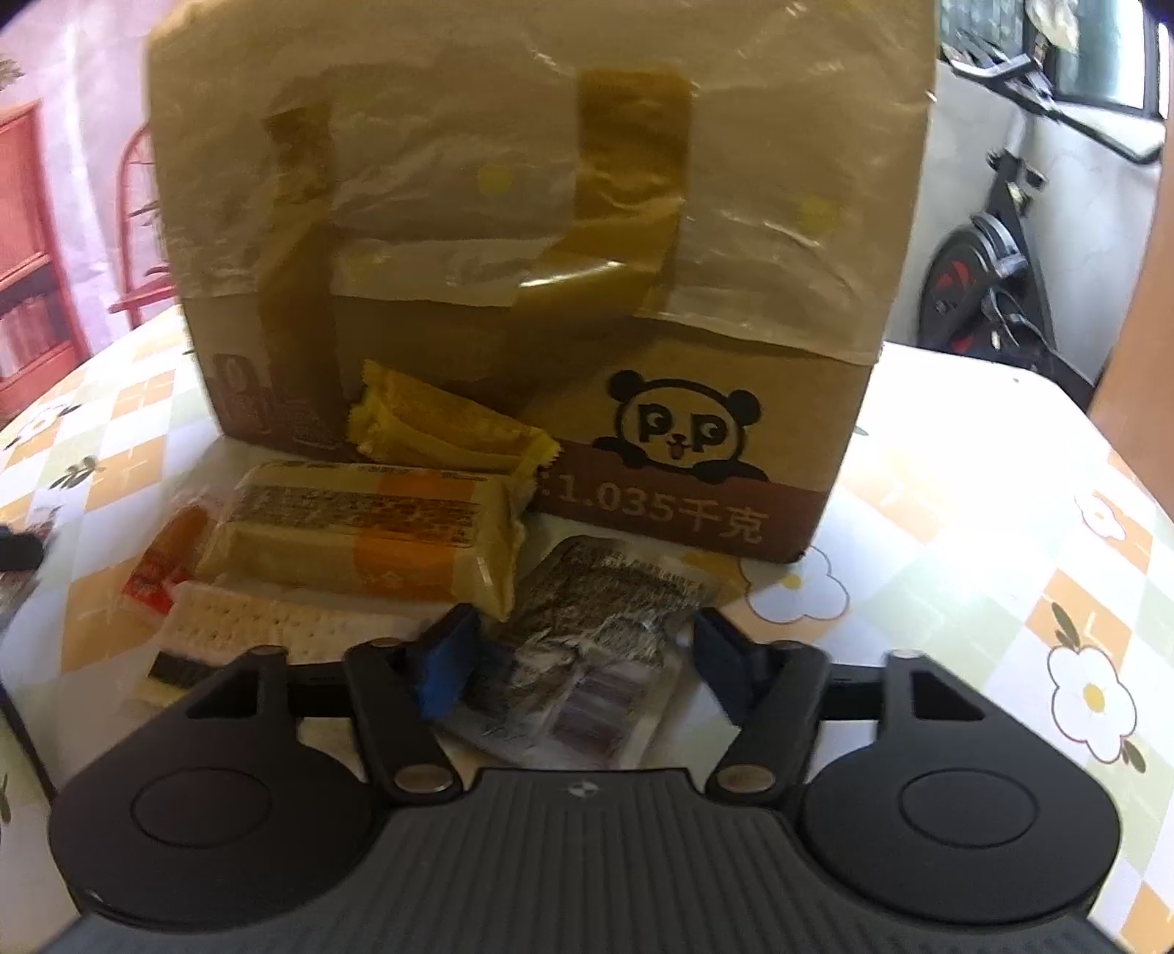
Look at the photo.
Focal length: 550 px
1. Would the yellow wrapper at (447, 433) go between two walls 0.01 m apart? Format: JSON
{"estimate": false}
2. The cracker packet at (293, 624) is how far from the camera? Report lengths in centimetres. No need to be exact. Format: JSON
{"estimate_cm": 13}
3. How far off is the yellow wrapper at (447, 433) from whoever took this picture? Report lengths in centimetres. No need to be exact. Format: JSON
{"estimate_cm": 18}
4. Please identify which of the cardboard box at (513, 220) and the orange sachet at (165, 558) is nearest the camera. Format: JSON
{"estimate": "cardboard box"}
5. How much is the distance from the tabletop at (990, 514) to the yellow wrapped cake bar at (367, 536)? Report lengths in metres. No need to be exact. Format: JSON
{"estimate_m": 0.28}
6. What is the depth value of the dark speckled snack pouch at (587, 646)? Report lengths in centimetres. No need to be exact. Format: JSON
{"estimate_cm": 16}
